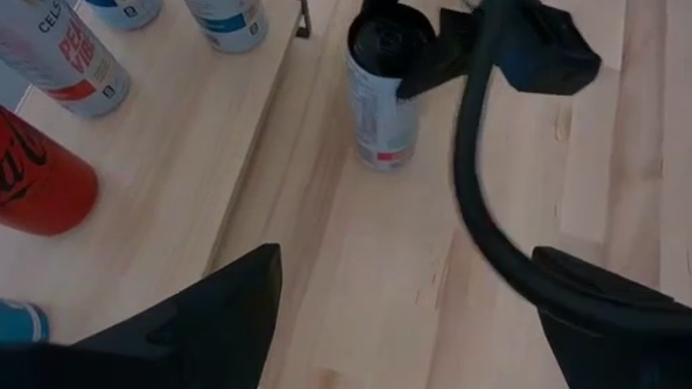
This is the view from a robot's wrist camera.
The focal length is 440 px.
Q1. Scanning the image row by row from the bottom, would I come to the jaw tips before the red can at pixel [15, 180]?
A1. Yes.

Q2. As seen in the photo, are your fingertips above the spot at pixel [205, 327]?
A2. Yes.

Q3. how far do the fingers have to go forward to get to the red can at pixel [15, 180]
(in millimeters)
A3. Close to 151 millimeters.

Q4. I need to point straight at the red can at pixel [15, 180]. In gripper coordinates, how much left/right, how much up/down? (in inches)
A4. It's 9.0 inches to the left and 1.0 inches down in the gripper's frame.

